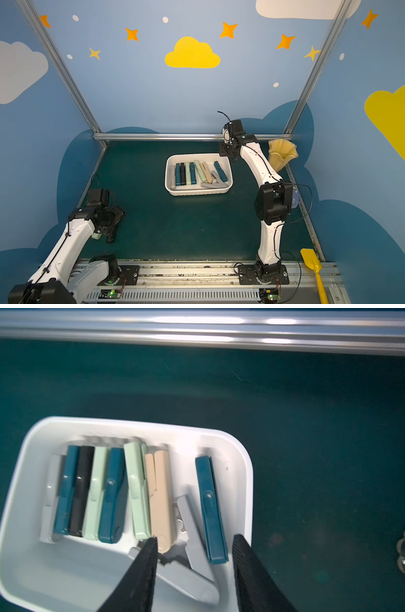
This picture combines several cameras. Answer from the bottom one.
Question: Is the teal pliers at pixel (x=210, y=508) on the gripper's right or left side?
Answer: right

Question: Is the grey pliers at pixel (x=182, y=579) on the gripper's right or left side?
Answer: left

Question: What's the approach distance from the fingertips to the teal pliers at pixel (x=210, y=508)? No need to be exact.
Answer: 5 in

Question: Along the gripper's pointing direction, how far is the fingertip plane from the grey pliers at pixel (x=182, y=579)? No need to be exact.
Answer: 3 in

